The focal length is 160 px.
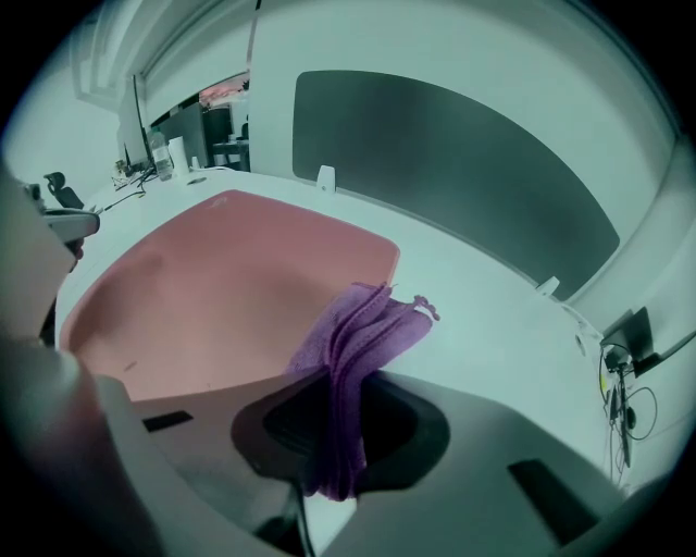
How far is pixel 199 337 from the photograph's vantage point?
10.8cm

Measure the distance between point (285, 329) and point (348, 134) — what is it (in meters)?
0.341

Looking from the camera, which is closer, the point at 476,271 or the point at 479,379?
the point at 479,379

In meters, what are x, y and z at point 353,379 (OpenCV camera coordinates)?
(0.004, 0.059, 0.093)

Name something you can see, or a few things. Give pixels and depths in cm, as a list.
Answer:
- folded purple cloth (355, 355): 9.6 cm

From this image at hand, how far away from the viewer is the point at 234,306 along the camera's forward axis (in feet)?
0.441

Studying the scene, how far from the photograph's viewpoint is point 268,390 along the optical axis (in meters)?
0.065

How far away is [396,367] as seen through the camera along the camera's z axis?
126 mm

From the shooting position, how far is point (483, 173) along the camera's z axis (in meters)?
0.203

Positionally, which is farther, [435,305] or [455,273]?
[455,273]

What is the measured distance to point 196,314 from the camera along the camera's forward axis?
11.9 cm

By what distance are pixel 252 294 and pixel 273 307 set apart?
27 millimetres

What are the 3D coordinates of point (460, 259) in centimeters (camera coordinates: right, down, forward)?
(19.9, -4.4, 25.6)

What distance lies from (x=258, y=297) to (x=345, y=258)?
109mm

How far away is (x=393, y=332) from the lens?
96 millimetres

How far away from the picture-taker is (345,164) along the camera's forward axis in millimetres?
290

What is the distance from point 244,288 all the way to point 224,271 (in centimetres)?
3.9
